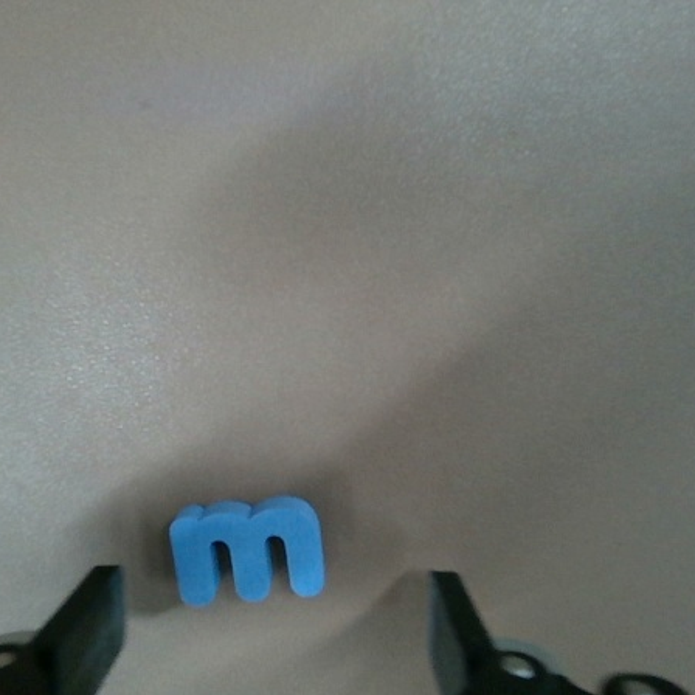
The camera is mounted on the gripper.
in-plane offset from the tool axis to the curled blue foam letter = Left: 0.007 metres, then up: 0.028 metres
